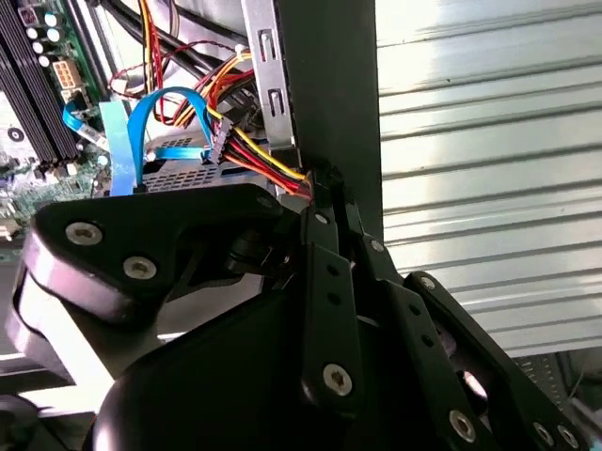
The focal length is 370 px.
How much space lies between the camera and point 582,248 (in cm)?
41.5

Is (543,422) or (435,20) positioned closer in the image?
(543,422)

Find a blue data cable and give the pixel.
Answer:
(137, 129)

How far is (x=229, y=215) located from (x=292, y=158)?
0.074m

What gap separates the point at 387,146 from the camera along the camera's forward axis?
34.4 cm

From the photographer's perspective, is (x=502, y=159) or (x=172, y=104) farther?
(x=502, y=159)

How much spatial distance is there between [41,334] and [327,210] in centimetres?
8.8

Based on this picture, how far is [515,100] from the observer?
32.6 cm

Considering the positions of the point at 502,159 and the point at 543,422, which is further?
the point at 502,159

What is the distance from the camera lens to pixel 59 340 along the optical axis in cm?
7.3

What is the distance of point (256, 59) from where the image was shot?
0.146 metres

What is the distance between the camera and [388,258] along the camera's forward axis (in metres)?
0.122

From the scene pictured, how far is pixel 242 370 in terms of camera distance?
6.7cm

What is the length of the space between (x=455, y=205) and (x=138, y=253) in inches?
14.19

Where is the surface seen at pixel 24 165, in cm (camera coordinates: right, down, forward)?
(-23.8, -5.0, 31.8)

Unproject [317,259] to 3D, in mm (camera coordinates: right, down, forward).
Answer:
(5, 9, 96)

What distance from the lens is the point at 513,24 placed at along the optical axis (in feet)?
0.966

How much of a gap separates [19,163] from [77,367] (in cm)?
32.5
